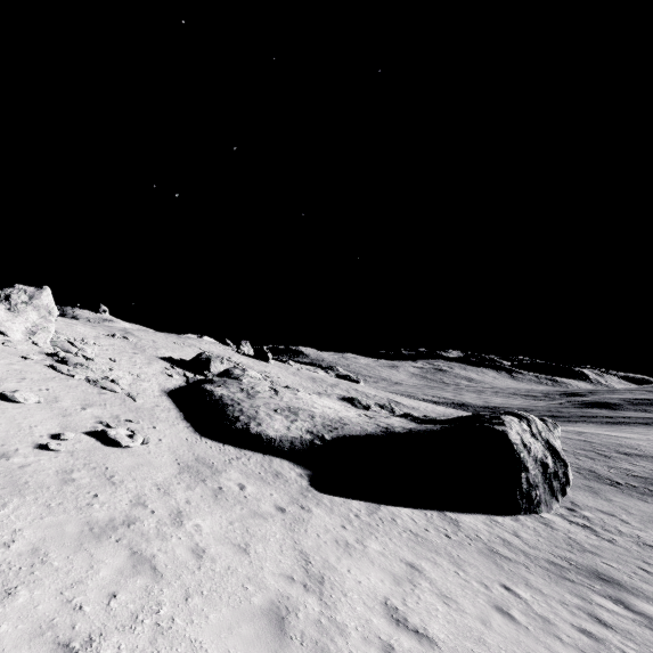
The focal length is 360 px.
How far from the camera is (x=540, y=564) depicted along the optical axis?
12708 millimetres

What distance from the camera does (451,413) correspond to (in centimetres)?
5665

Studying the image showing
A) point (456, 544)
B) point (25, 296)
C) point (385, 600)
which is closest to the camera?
point (385, 600)

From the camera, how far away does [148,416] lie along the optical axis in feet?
55.8

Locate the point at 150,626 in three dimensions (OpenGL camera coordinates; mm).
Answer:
(-2610, -4473, -5267)

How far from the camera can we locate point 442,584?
9317mm

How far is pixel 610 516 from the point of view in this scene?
68.1 feet

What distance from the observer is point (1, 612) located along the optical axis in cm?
481

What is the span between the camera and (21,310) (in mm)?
20504

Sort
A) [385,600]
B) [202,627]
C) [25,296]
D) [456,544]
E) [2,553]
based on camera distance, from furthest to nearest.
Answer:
[25,296], [456,544], [385,600], [2,553], [202,627]

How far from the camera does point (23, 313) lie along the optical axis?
807 inches

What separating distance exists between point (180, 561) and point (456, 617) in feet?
19.8

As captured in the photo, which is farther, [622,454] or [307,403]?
[622,454]

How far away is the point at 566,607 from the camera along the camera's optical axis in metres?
9.72

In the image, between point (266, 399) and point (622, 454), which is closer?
point (266, 399)

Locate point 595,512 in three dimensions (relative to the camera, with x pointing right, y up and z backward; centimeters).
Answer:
(1580, -1103, -2129)

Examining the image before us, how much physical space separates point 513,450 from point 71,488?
19776mm

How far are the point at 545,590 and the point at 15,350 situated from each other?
943 inches

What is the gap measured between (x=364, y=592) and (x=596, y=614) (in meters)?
6.93

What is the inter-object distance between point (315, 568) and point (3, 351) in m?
17.9

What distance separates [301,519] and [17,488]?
7.28 meters

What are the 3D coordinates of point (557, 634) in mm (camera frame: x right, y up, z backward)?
(5295, -7091, -8210)

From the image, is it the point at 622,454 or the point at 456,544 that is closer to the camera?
the point at 456,544
